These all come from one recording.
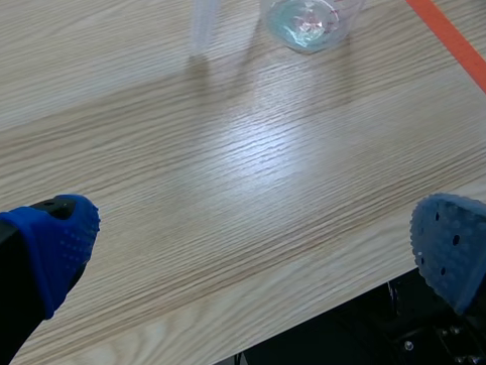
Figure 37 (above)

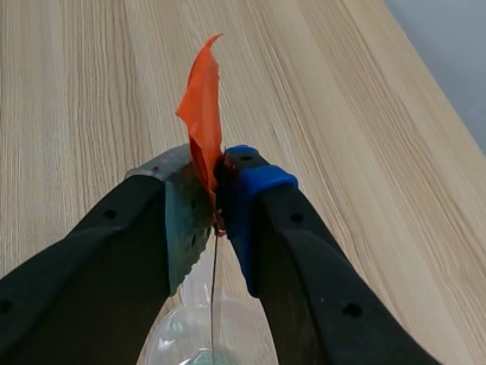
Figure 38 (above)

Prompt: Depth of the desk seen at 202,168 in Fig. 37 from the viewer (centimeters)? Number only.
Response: 26.9

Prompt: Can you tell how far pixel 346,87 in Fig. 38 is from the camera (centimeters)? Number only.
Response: 59.0

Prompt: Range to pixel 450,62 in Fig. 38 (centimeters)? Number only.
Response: 80.4

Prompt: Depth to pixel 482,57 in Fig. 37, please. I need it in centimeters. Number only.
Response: 31.7

